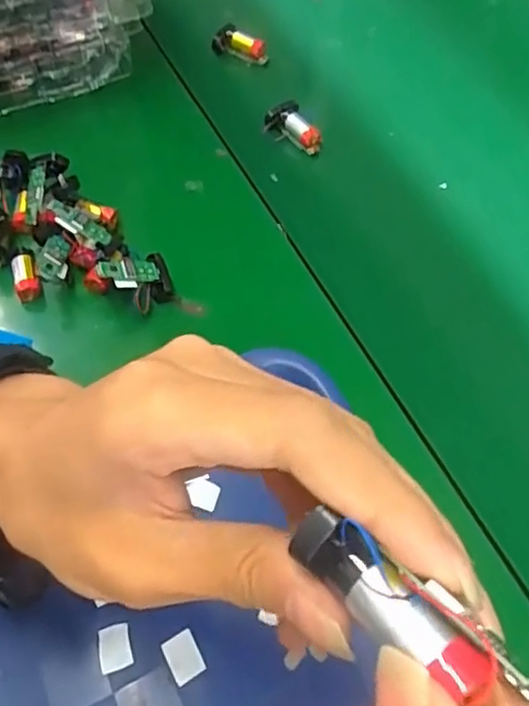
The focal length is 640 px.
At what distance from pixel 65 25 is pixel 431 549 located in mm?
481

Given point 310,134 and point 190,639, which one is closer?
point 190,639

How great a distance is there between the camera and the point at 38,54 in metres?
0.480

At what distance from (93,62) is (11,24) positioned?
7.4 centimetres

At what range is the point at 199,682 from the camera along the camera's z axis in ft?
1.066

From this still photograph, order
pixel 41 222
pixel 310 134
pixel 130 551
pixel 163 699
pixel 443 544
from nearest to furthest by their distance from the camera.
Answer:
1. pixel 443 544
2. pixel 130 551
3. pixel 163 699
4. pixel 41 222
5. pixel 310 134

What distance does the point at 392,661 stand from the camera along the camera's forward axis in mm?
128

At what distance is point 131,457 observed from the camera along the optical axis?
0.153 metres

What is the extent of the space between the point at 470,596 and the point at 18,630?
270mm

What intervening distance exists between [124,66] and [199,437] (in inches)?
18.49

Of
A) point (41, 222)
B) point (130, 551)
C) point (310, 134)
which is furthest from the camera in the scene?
point (310, 134)

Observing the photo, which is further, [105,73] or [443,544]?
[105,73]

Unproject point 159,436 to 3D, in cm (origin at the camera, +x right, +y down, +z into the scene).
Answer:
(-2.4, 1.8, 14.6)

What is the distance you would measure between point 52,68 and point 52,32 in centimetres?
3.1

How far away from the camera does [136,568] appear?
0.170 metres

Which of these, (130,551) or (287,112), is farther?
(287,112)

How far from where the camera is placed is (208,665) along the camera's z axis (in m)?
0.328

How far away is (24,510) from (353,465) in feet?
0.330

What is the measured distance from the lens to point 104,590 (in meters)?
0.178

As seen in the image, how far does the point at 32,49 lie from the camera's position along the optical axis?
47.4 centimetres

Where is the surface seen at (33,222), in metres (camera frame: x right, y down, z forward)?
(-0.160, -0.091, 0.438)

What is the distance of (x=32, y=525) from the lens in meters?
0.186

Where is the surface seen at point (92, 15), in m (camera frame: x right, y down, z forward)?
(-0.132, -0.259, 0.469)
